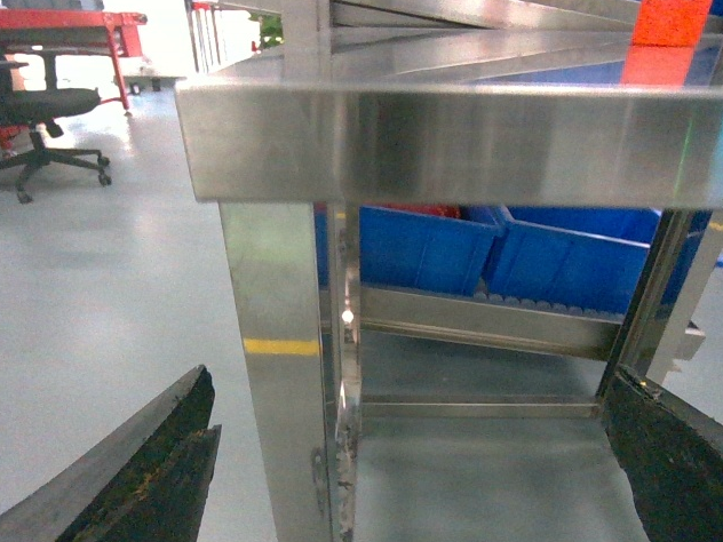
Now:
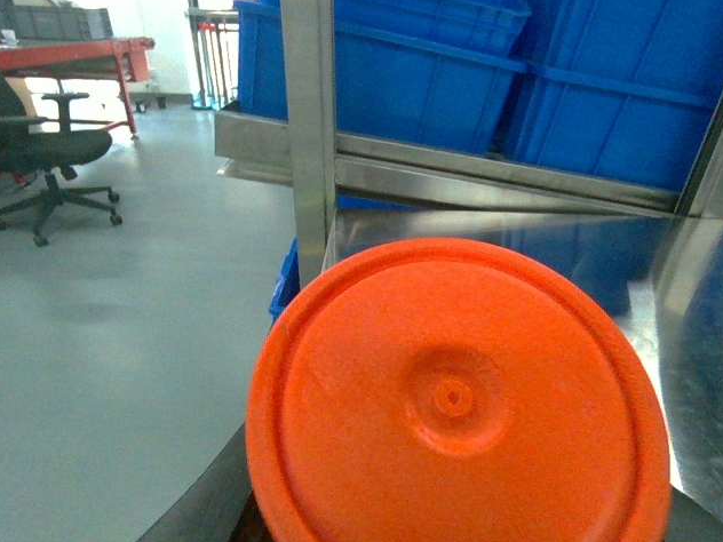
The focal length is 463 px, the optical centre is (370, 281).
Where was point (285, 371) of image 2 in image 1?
moved
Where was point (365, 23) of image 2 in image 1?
out of view
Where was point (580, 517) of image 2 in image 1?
out of view
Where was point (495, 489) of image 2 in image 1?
out of view
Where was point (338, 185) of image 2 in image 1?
[332, 3]
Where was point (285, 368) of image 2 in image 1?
moved
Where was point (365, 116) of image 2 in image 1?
out of view
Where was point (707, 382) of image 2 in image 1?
out of view
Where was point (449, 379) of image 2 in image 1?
out of view
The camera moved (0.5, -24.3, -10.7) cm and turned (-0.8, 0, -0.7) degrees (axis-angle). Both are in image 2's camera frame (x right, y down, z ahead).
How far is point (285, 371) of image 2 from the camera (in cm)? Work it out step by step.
Match in image 1: it moved, so can't triangulate
Depth ≈ 6.5 cm
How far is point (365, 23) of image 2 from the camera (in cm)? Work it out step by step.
Match in image 1: out of view, so can't triangulate
Depth ≈ 72.1 cm
